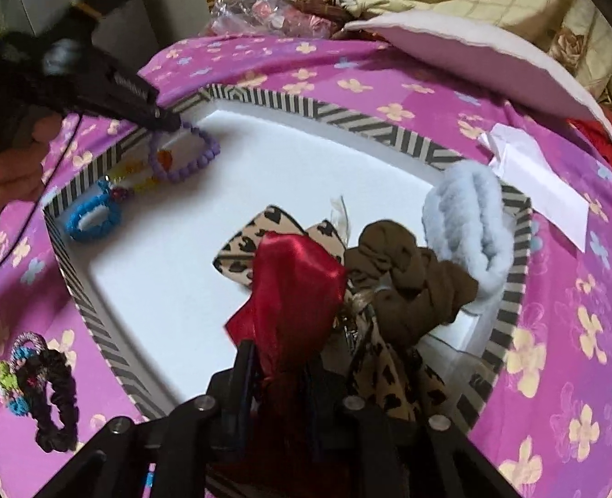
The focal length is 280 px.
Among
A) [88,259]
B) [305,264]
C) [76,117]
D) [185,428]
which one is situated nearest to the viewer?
[185,428]

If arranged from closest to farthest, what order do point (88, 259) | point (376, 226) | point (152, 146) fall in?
point (376, 226), point (88, 259), point (152, 146)

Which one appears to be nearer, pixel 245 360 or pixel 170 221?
pixel 245 360

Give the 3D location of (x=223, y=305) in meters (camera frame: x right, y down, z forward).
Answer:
(-0.046, 0.031, 0.150)

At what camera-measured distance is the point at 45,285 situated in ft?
0.553

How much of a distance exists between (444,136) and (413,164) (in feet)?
0.324

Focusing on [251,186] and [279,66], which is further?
[279,66]

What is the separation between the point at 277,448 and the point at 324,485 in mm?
25

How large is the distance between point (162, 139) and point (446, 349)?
1.033 feet

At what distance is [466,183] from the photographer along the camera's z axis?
133 millimetres

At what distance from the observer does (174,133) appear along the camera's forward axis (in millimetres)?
266

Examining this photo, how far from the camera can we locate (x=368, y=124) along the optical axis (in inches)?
7.87

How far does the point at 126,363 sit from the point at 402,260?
0.140 m

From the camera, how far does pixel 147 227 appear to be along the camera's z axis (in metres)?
0.191

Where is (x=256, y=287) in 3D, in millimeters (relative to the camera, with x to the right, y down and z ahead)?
(-19, 15, 107)

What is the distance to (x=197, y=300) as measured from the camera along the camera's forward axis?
153mm

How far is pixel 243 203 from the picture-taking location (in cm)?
19.6

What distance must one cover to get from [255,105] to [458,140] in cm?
21.2

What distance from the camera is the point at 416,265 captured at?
0.110m

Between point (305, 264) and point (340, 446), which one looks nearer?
point (340, 446)

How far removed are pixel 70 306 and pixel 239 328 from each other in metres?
0.149

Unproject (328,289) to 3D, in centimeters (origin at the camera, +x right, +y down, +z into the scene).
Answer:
(0.7, 1.3, 9.0)

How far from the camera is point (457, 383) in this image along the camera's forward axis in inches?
4.16
